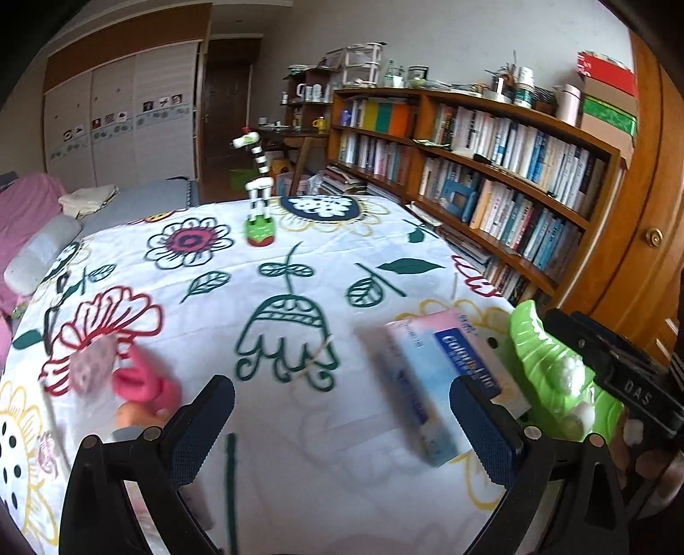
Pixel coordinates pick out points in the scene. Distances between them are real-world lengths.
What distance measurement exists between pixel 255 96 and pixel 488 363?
5.149 metres

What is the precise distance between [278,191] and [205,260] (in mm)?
2382

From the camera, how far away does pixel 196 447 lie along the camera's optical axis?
6.9cm

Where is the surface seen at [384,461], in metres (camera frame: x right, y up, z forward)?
(0.031, -0.122, 0.172)

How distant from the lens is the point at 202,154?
112.39 inches

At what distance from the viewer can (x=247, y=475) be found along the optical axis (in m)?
0.149

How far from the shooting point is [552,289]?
2.134 feet

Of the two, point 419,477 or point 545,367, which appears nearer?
point 419,477

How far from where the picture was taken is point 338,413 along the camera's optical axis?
199mm

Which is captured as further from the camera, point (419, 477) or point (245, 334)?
point (245, 334)

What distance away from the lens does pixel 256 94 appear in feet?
11.049

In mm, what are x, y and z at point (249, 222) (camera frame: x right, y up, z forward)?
(-134, 111, 343)

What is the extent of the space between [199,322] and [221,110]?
209.75 inches

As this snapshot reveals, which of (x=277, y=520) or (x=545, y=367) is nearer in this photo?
(x=277, y=520)

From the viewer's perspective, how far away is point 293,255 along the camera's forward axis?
0.351m

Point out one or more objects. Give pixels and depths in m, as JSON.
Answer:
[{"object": "tissue pack", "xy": [444, 376], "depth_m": 0.179}, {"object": "pink toy", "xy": [145, 384], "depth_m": 0.153}]

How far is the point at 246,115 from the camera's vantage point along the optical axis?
3884mm

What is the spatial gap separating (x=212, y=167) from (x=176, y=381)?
408.8cm
